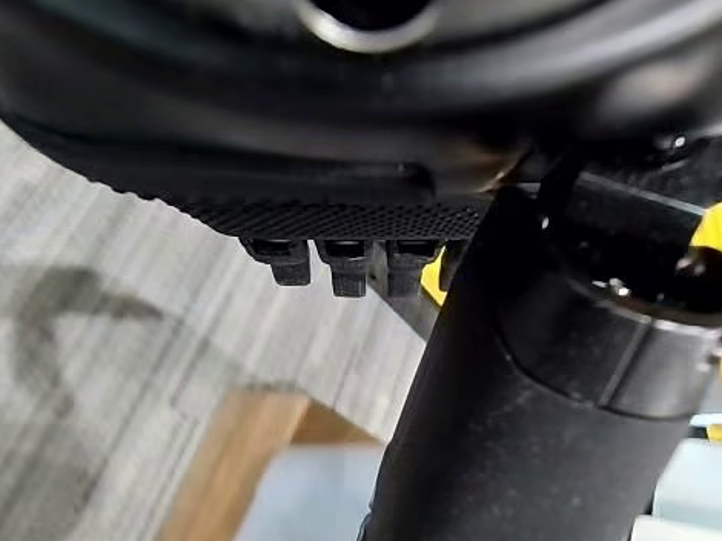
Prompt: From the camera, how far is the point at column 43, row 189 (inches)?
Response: about 21 inches

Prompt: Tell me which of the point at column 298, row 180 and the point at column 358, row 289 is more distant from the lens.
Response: the point at column 358, row 289

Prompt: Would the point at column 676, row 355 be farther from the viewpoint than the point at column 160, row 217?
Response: no

